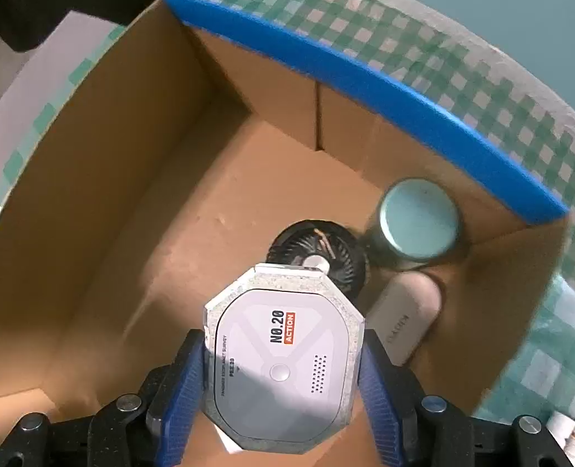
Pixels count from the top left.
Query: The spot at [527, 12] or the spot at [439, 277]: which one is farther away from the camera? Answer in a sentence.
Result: Of the spot at [527, 12] and the spot at [439, 277], the one with the larger depth is the spot at [527, 12].
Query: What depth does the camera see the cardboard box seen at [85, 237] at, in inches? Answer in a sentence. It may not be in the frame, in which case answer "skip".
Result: The z-distance from the camera to the cardboard box seen at [85, 237] is 7.9 inches.
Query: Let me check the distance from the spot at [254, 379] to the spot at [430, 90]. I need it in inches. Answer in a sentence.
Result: The direct distance between the spot at [254, 379] and the spot at [430, 90] works out to 24.8 inches.
